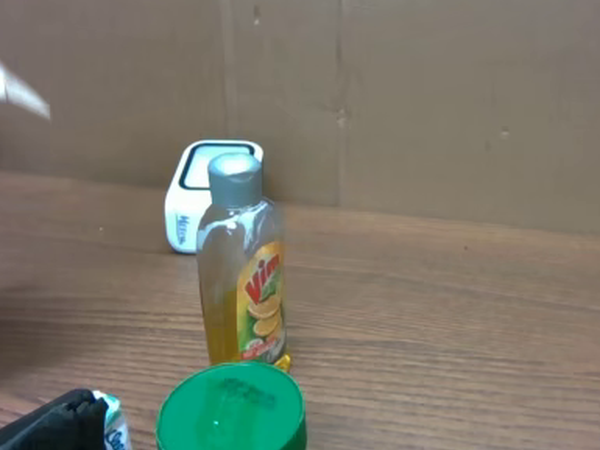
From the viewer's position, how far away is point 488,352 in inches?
15.06

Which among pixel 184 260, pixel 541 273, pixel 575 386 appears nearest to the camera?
pixel 575 386

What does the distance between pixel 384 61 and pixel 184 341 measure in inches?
14.47

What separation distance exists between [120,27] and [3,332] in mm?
399

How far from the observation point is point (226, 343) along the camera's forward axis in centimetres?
32.8

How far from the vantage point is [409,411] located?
33.3 cm

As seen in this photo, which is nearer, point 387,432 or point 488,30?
point 387,432

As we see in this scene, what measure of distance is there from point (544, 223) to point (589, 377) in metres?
0.268

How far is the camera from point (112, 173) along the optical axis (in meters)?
0.756

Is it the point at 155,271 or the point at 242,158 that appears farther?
the point at 155,271

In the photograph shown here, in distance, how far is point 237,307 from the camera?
31.5cm

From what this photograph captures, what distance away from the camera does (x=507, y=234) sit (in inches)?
22.55

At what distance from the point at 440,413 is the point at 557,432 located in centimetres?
7.7

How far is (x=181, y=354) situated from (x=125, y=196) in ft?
1.191

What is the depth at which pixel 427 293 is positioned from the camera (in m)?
0.464

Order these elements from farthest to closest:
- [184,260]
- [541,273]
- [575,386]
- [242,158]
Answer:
[184,260] > [541,273] > [575,386] > [242,158]

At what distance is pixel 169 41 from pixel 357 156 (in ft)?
0.884

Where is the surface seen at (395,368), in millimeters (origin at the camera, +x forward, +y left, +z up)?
(374, -72, -108)

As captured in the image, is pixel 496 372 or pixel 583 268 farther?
pixel 583 268

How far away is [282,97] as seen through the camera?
0.625 meters

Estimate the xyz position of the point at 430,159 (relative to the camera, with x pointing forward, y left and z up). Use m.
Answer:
(0.594, -0.158, 0.079)

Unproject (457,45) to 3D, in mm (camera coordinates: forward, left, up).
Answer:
(535, -172, 196)

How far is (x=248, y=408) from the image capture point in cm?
22.9
